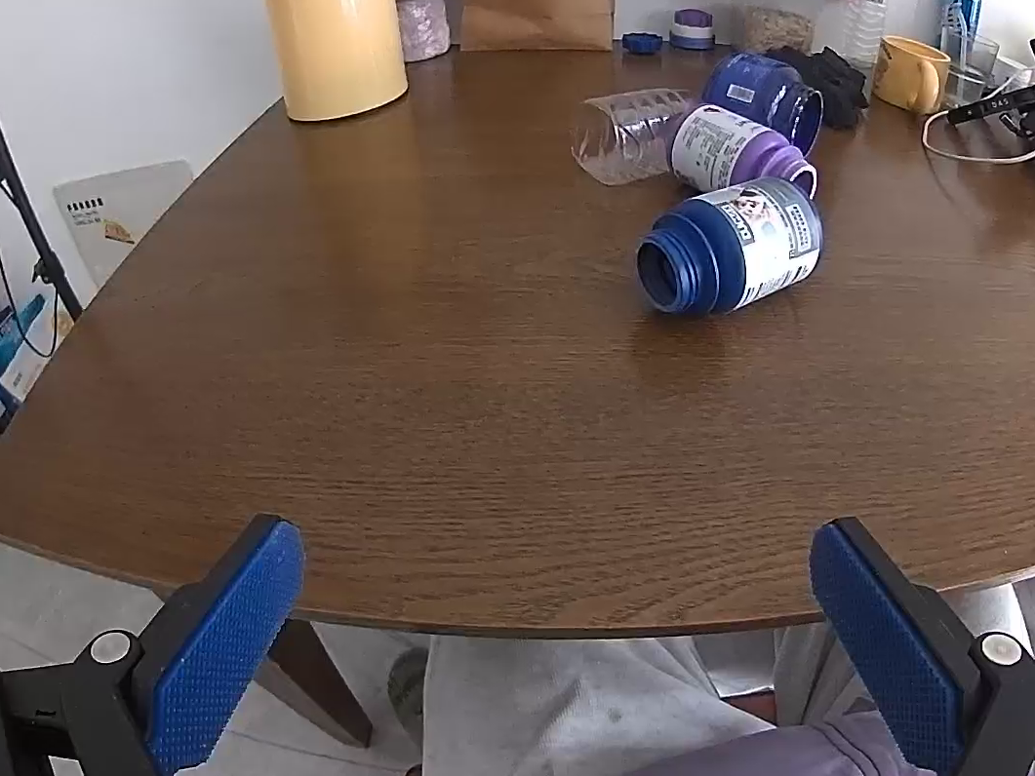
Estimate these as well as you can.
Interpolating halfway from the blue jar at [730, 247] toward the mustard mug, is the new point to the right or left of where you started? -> Right.
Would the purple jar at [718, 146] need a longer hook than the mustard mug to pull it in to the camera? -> No.
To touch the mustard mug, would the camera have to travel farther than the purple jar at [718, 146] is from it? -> Yes.
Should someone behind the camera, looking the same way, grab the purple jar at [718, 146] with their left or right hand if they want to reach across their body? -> Left.
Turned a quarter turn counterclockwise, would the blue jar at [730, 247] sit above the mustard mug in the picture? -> No.
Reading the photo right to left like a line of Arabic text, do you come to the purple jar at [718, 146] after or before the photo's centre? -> Before.
